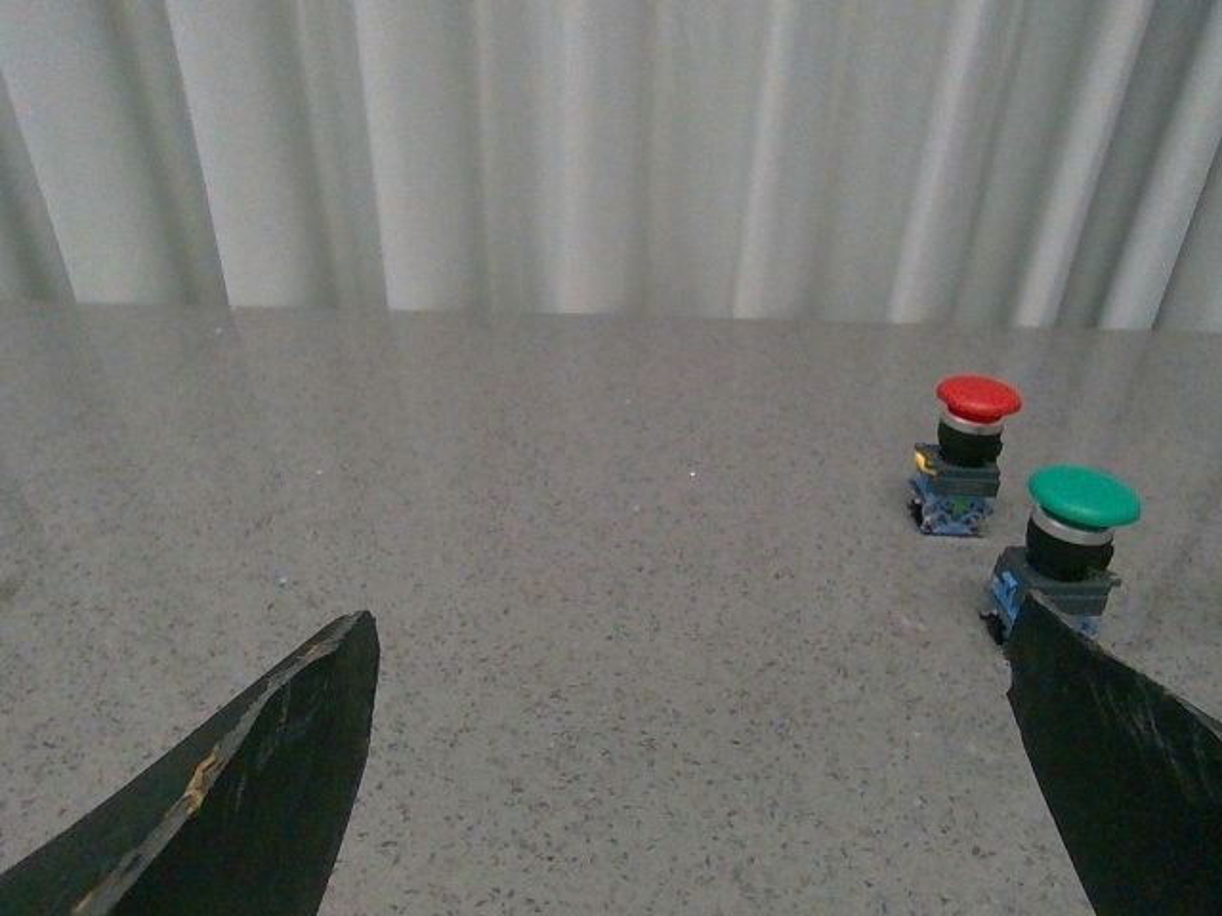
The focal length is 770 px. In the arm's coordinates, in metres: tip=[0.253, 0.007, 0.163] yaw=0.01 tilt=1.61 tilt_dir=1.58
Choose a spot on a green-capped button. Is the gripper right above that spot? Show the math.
Green-capped button: at (1083, 497)
Where the gripper would land: below the picture
Error right in the picture ≈ 0.171 m
Error up in the picture ≈ 0.164 m
Picture right, in the arm's axes = (cos(yaw), sin(yaw)) = (cos(0.01), sin(0.01)) = (1.000, 0.010)
Picture up, in the arm's axes = (-sin(yaw), cos(yaw)) = (-0.010, 1.000)
Move = error right · picture right + error up · picture up = 0.171 · (1.000, 0.010) + 0.164 · (-0.010, 1.000) = (0.169, 0.166) m
New position = tip + move = (0.253, 0.007) + (0.169, 0.166) = (0.422, 0.173) m
Length of the move = √(0.169² + 0.166²) = 0.237 m
Lined up (within 0.02 m)? 0.237 ≥ 0.02, so no
